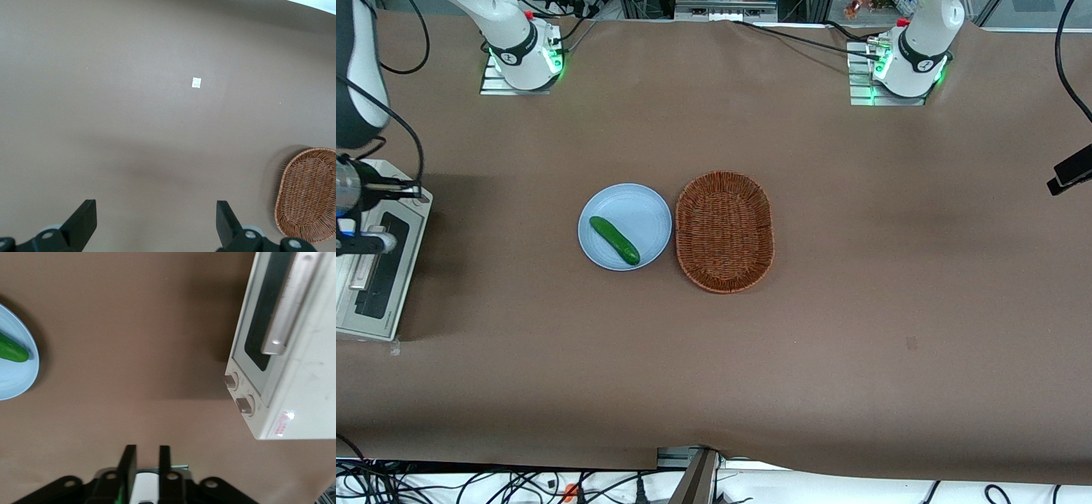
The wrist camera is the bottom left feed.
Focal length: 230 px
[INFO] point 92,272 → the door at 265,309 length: 29.1 centimeters
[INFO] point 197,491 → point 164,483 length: 1.6 centimeters
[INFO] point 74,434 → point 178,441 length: 27.6 centimeters
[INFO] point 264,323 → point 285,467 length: 63.2 centimeters
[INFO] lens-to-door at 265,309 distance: 34.7 centimeters
